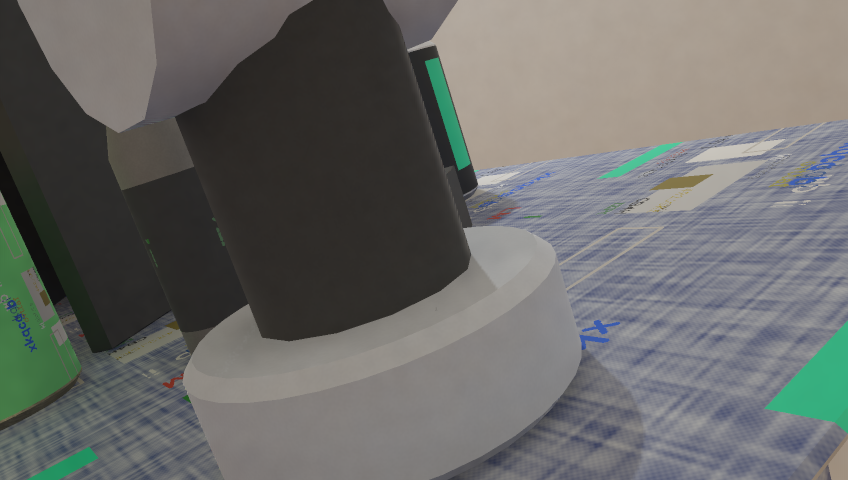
For this image, determine the depth of the spot at (721, 115).
99.9 in.
Estimate depth: the spot at (553, 365).
6.5 in.
Between the spot at (747, 7) and the spot at (118, 415), which is further from where the shot was taken?
The spot at (747, 7).
Please report the distance between the lens and the spot at (330, 74).
6.1 in.
What's the range from the camera to the spot at (35, 224)?
14.1 in.
Checking: how far is the spot at (175, 198) from my camera right now?
11.1 in.
